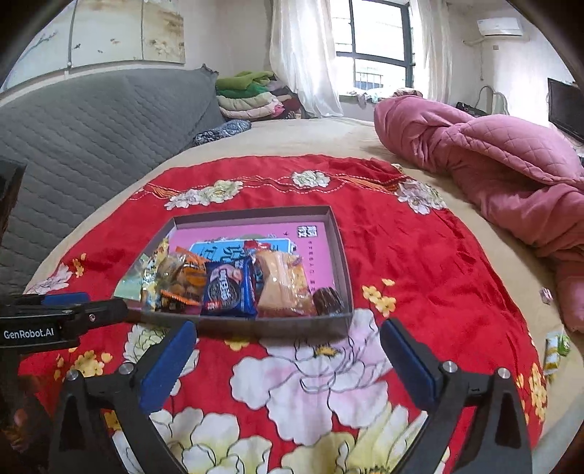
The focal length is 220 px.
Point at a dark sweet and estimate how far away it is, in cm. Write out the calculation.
Location: (328, 300)
Edges: (314, 306), (340, 297)
Size in pixels = sqrt((340 - 314)^2 + (306 - 297)^2) = 28 px
True size: about 2.8 cm
Depth = focal length * true size / size in pixels = 220 * 2.8 / 28 = 22.0 cm
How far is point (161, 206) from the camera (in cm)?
48.9
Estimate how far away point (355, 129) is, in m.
1.131
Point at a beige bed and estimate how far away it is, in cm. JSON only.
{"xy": [292, 138], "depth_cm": 94.9}
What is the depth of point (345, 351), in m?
0.199
